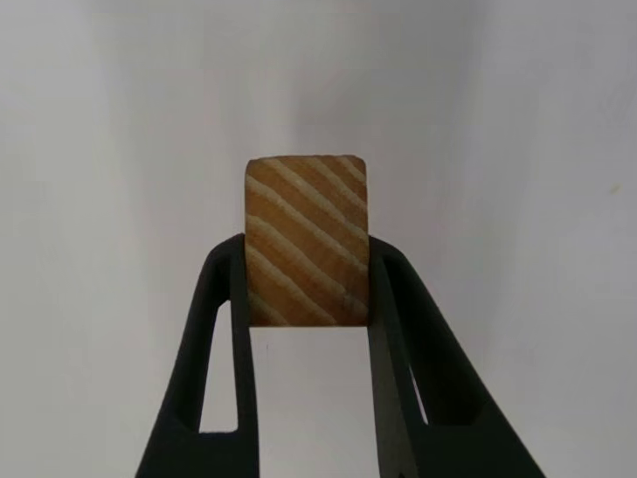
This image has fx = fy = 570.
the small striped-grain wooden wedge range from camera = 116 mm
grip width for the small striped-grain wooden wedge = 25 mm
